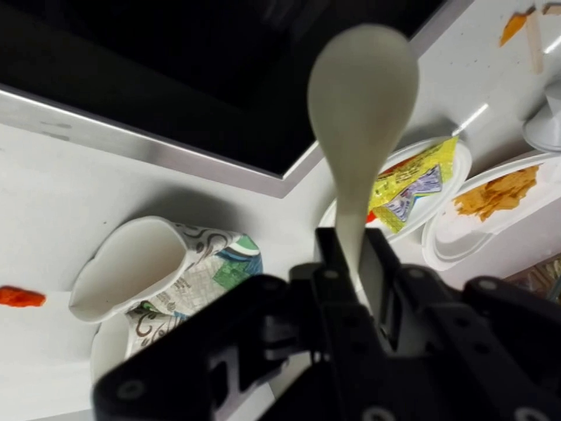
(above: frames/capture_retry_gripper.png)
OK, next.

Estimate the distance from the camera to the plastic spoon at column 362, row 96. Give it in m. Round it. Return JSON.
{"result_m": 0.16}
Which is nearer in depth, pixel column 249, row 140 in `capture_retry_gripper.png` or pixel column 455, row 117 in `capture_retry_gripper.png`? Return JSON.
{"result": "pixel column 249, row 140 in `capture_retry_gripper.png`"}
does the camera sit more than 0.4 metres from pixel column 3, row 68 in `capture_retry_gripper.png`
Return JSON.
{"result": false}
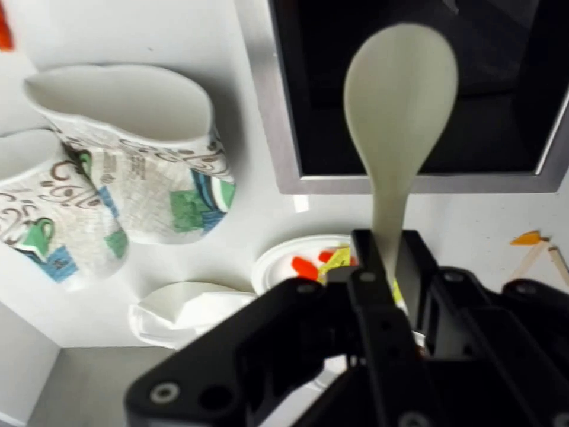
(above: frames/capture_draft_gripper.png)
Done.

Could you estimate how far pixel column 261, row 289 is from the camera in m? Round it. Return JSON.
{"result_m": 0.40}
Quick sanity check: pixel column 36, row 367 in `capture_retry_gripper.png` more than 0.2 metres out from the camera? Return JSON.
{"result": true}
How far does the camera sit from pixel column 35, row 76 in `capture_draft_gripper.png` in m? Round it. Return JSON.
{"result_m": 0.25}
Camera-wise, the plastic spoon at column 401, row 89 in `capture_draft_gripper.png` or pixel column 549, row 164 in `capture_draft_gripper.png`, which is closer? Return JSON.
{"result": "plastic spoon at column 401, row 89 in `capture_draft_gripper.png`"}
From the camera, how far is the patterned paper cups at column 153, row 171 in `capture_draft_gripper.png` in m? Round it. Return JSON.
{"result_m": 0.28}
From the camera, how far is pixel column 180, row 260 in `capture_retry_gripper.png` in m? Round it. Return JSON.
{"result_m": 0.24}
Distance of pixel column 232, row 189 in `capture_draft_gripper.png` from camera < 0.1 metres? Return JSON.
{"result": false}
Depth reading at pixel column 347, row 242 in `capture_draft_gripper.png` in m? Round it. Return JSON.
{"result_m": 0.32}
